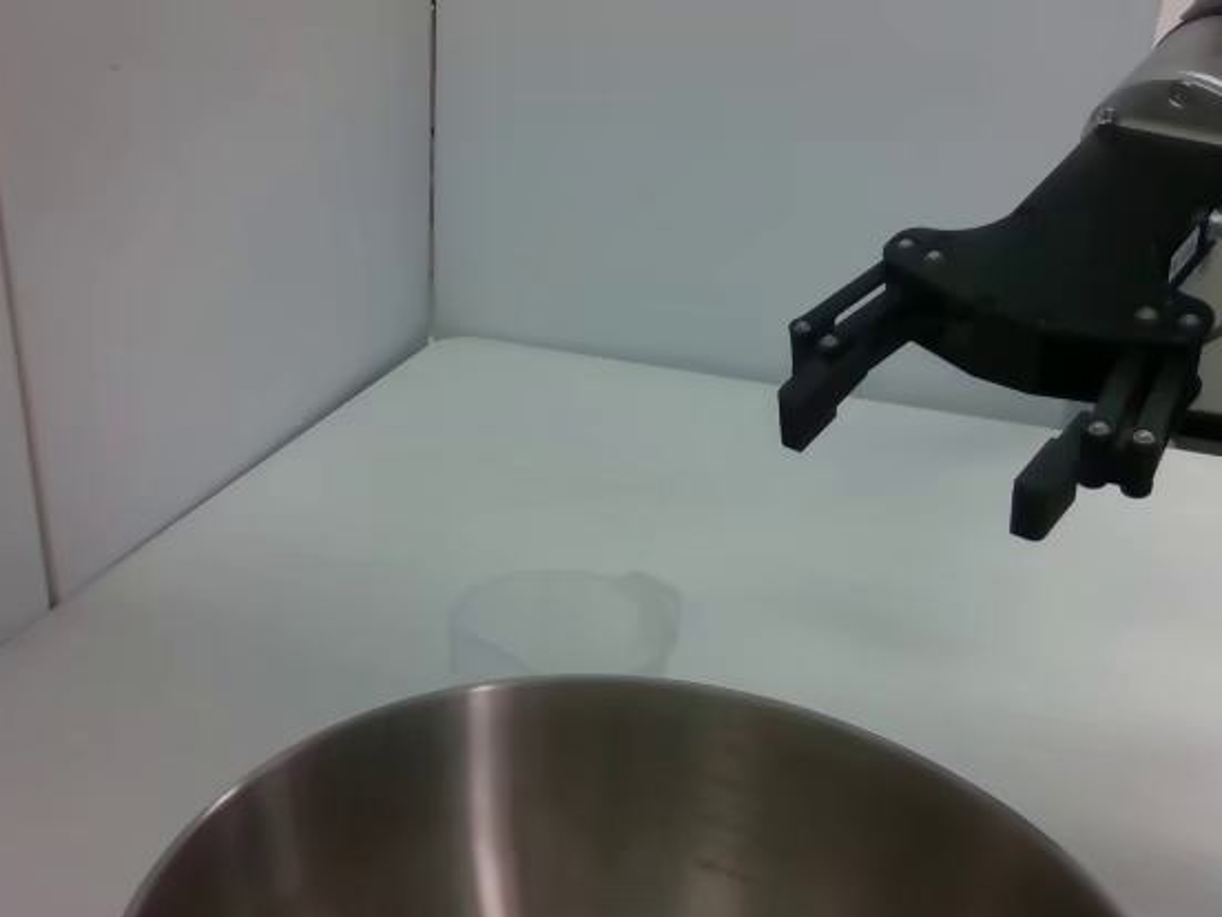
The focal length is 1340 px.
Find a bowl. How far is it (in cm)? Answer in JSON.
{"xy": [461, 858], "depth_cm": 37.6}
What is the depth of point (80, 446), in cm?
56.2
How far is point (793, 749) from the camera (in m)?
0.371
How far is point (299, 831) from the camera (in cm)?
34.5
